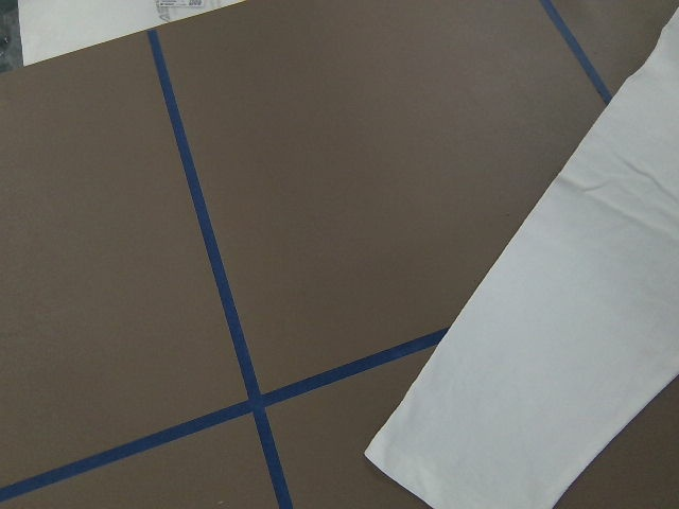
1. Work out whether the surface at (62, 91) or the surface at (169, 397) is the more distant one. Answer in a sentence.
That would be the surface at (62, 91).
